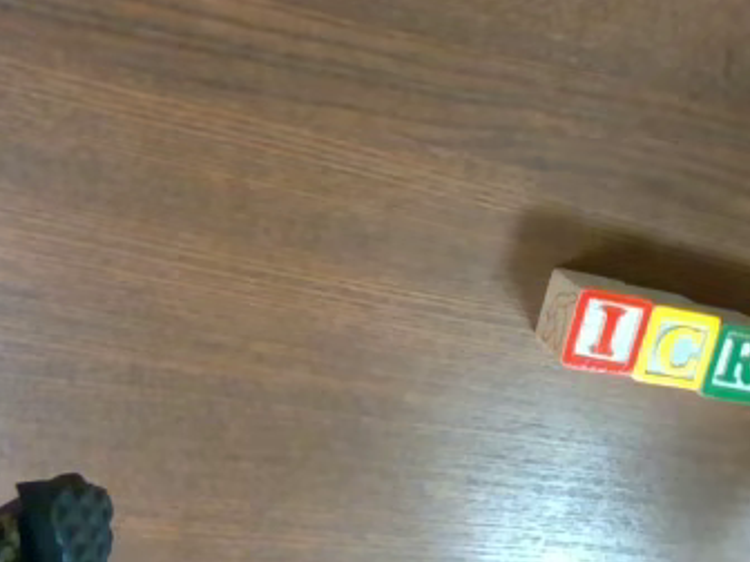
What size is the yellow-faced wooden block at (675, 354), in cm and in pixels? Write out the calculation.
Physical size ≈ 3.0 cm
Edges: (668, 383), (686, 310)
Size in the image = √((686 − 668)² + (383 − 310)²) = 75 px
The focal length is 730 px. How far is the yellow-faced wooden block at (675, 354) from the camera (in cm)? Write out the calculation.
Depth = focal length × physical size ÷ size in the image = 730 × 3.0 ÷ 75 = 29.2 cm
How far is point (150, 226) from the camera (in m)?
0.251
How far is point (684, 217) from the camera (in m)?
0.297
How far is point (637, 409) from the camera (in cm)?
31.3
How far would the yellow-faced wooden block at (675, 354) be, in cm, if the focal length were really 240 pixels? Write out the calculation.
Depth = focal length × physical size ÷ size in the image = 240 × 3.0 ÷ 75 = 9.6 cm
